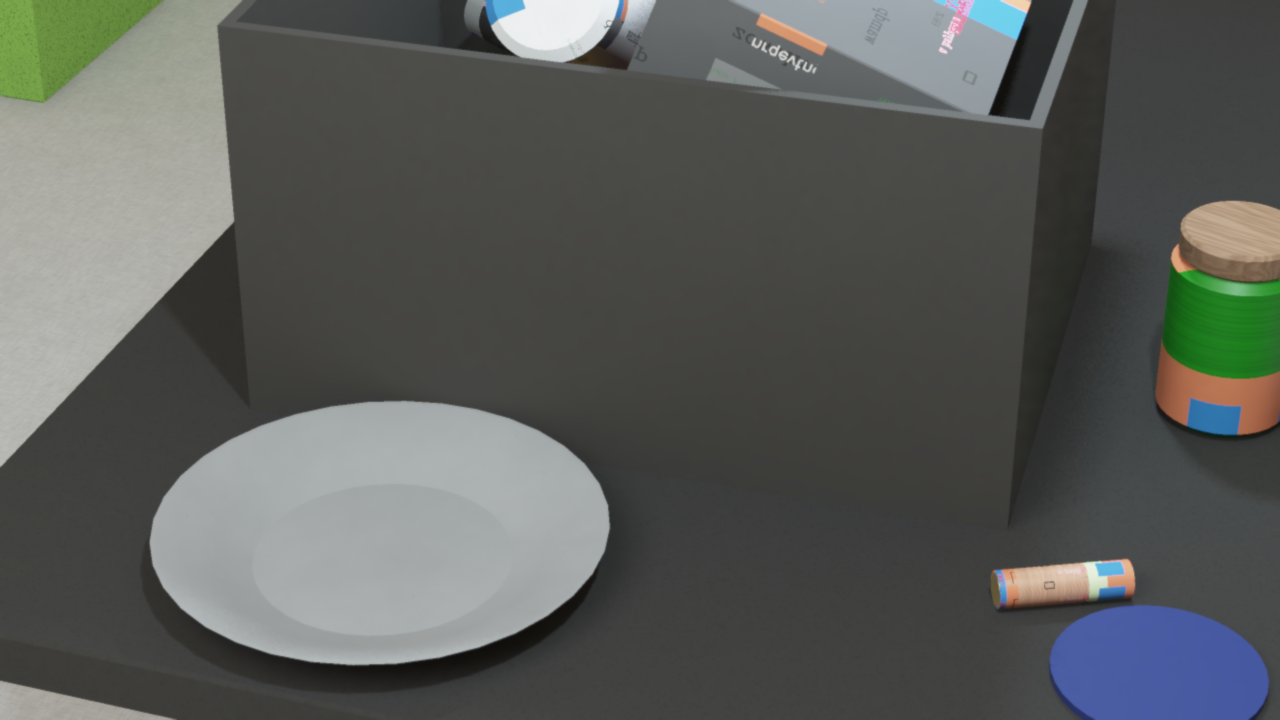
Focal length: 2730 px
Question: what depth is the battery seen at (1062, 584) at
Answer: The distance between the lens and the battery seen at (1062, 584) is 128 centimeters.

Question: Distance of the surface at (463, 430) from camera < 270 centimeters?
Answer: yes

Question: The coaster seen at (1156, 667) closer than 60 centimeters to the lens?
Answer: no

